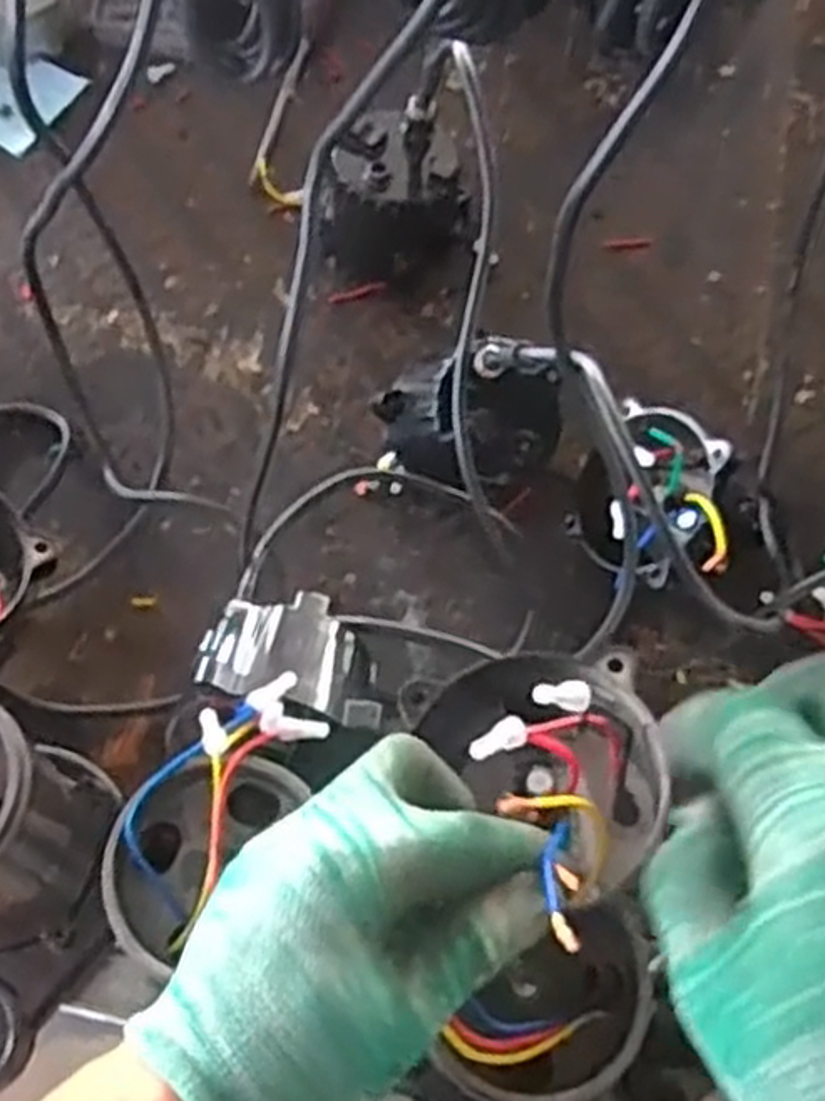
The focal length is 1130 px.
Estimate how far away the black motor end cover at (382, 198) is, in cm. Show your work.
Endpoints: (396, 110), (396, 286)
Physical span ≈ 12.0 cm
Span in pixels = 286 - 110 = 176 px
Distance = focal length * physical span / span in pixels = 1130 * 12.0 / 176 = 77.0 cm
